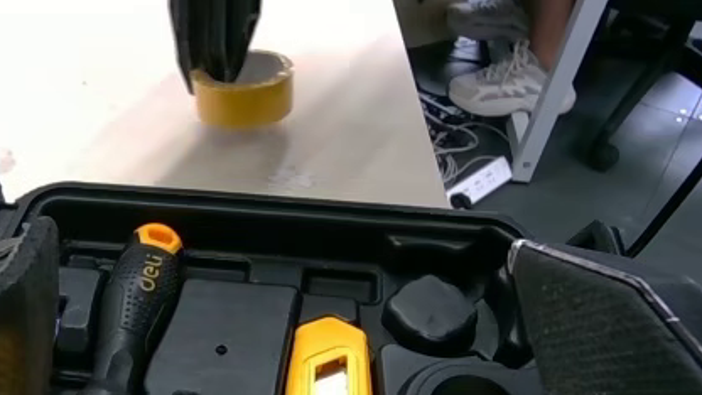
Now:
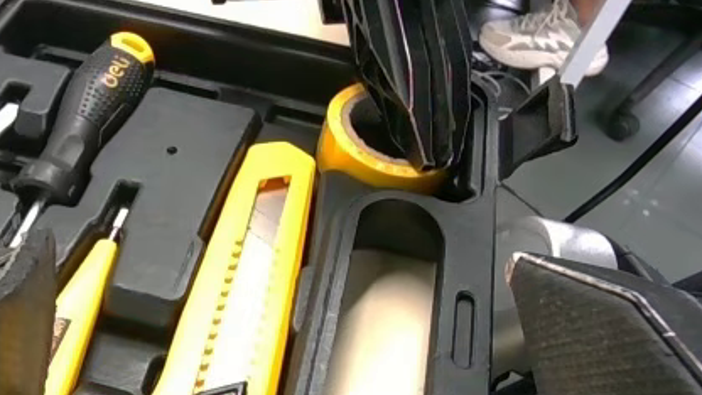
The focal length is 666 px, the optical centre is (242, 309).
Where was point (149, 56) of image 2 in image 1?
[177, 245]
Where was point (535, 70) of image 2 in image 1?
[508, 116]
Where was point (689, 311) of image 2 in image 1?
on the gripper
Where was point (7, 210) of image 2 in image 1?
out of view
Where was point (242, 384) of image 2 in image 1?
out of view
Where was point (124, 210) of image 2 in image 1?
out of view
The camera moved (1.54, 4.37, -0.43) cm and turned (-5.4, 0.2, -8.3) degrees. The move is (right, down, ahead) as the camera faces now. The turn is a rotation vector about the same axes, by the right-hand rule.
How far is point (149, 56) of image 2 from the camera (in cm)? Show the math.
Match in image 1: (177, 245)
Lens distortion: small
With the camera's turn undone = (177, 245) rotated by (5.4, -0.2, 8.3) degrees = (188, 172)
Disparity in y = 172 - 56 = 116 px
Pixels from centre = 172 - 309 = -137 px
Depth = (focal length * move down - pixels from centre * move ahead) / disparity = (666 * 4.37 - (-137) * (-0.43)) / 116 = (2910.42 - 58.91) / 116 = 2851.51 / 116 = 24.6 cm
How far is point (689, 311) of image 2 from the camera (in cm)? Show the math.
Match in image 1: it moves with the camera, so can't triangulate
Depth by eye: about 7.1 cm
